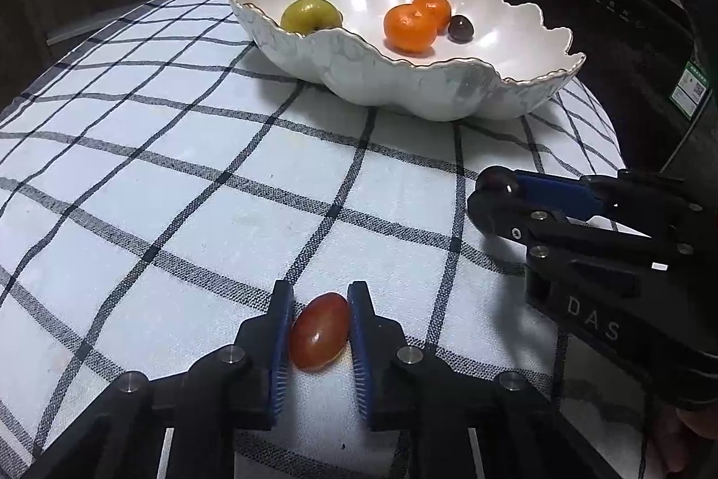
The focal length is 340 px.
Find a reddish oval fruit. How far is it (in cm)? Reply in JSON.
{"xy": [319, 334], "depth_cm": 10.6}
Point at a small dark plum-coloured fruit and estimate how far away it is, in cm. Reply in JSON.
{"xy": [459, 28], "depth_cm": 28.1}
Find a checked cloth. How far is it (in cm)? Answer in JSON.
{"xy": [130, 212], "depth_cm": 15.2}
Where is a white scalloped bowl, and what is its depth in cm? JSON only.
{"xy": [514, 64], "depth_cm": 24.6}
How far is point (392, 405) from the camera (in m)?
0.064
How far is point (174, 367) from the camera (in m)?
0.106
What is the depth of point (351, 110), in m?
0.215
